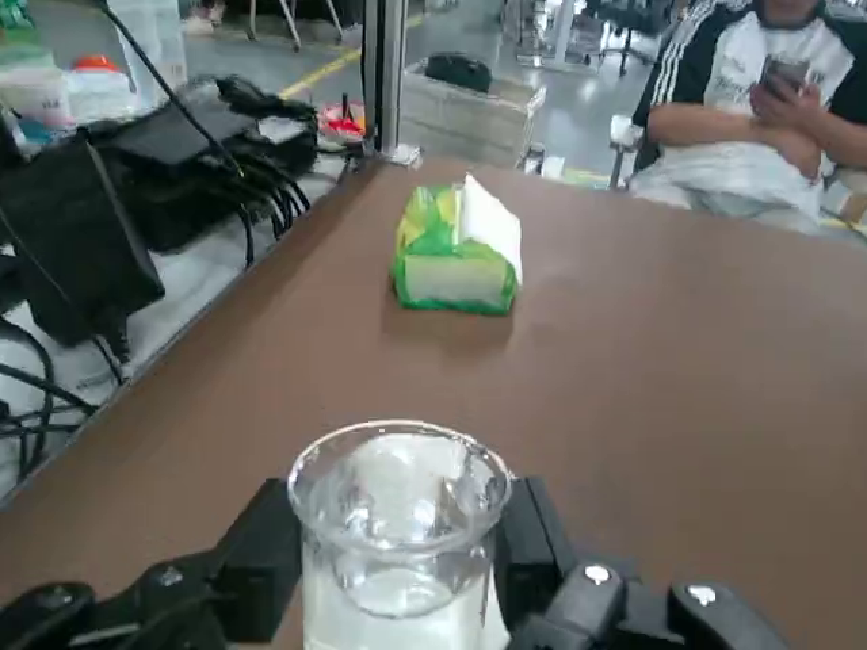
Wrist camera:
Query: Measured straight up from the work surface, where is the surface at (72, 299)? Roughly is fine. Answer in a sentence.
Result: It's 0.03m up.
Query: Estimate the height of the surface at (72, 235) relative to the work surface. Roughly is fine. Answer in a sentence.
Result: It's 0.06m up.
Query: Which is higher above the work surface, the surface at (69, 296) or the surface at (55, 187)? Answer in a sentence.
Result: It's the surface at (55, 187).
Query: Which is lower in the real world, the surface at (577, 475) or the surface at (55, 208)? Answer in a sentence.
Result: The surface at (577, 475) is lower.
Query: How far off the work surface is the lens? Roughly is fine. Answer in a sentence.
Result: The camera is at 0.29m.
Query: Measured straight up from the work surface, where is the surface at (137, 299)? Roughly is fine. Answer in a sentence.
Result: It's 0.02m up.
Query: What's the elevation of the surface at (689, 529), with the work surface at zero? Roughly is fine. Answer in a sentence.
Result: It's 0.00m up.
